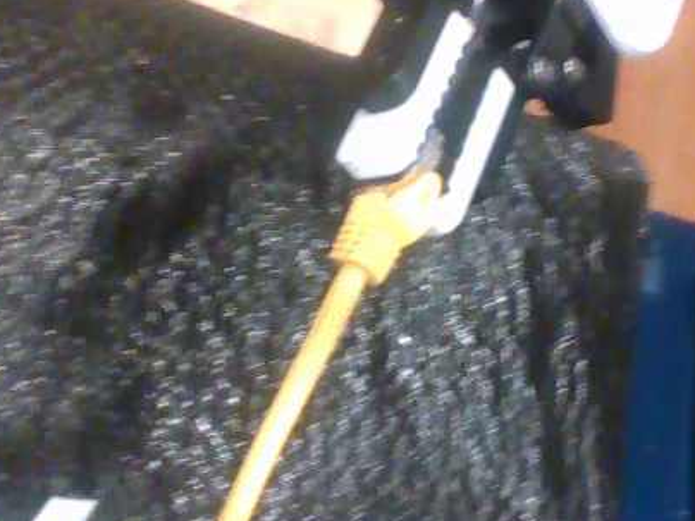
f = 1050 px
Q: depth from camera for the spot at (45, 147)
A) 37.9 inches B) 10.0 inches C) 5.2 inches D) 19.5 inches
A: D
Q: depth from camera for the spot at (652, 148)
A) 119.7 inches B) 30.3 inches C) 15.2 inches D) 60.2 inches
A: D
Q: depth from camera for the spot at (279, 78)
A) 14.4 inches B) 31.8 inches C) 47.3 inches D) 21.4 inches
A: D
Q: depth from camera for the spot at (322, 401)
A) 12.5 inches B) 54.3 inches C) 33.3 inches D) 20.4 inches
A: D
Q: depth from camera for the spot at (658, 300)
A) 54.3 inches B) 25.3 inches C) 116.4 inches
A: B
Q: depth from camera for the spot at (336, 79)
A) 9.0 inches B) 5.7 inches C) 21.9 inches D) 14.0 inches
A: C
